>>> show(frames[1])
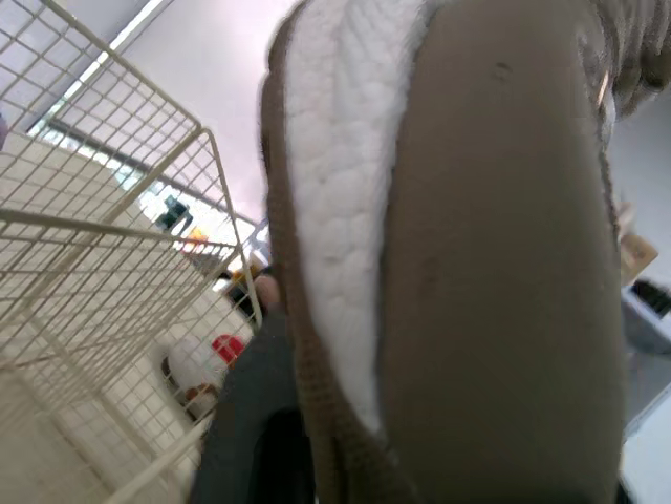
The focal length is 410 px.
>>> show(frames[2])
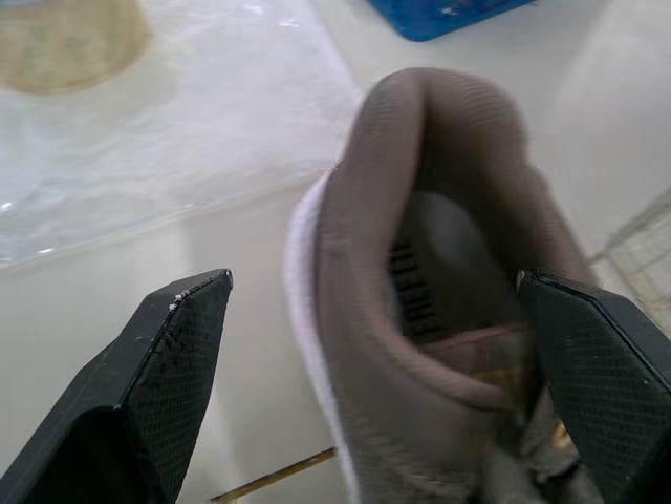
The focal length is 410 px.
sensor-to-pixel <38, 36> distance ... 235 mm
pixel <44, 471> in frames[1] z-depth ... 259 mm
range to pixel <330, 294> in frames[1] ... 60 mm
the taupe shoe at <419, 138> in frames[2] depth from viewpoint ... 110 mm
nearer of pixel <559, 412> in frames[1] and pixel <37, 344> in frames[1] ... pixel <559, 412> in frames[1]
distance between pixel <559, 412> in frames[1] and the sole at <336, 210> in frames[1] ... 45 mm
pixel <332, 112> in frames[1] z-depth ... 67 mm
